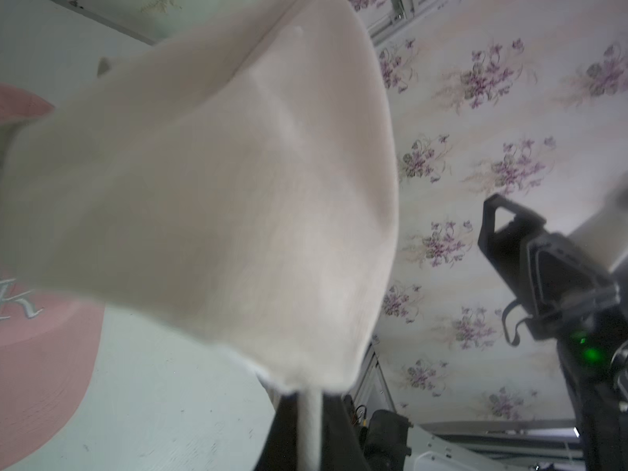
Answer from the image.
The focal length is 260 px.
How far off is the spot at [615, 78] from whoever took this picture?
528 mm
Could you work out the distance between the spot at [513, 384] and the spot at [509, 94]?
680 mm
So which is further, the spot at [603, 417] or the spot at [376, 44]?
The spot at [376, 44]
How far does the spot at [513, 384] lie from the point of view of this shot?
699 mm
